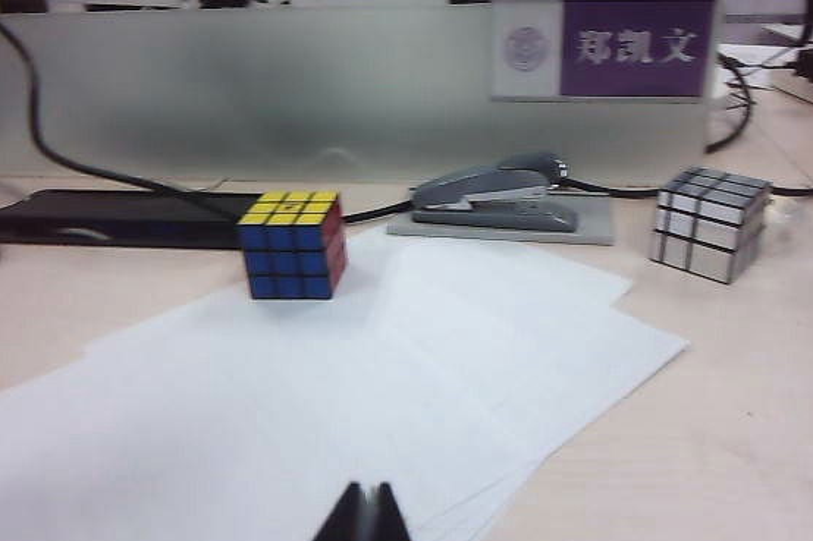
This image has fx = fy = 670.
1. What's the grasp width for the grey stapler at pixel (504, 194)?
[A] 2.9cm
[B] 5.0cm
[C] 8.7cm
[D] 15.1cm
B
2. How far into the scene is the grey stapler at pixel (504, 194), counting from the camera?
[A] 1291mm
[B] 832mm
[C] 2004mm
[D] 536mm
D
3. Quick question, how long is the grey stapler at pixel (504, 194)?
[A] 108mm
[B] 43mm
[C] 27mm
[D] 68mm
A
